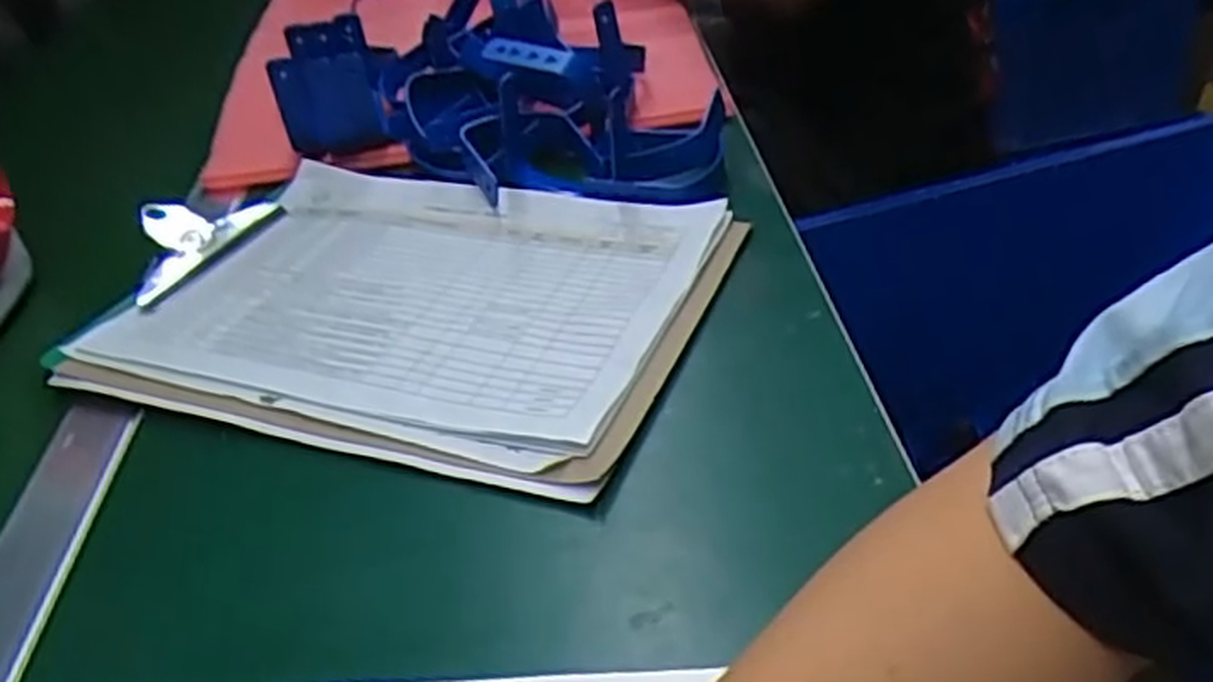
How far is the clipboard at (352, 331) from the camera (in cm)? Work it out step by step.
Edge pixels: (62, 344), (655, 402)
True span ≈ 31.8 cm
Span in the image = √((655 - 62)² + (402 - 344)²) = 596 px
Focal length ≈ 1000 px
Distance = focal length · true span / span in the image = 1000 · 31.8 / 596 = 53.4 cm
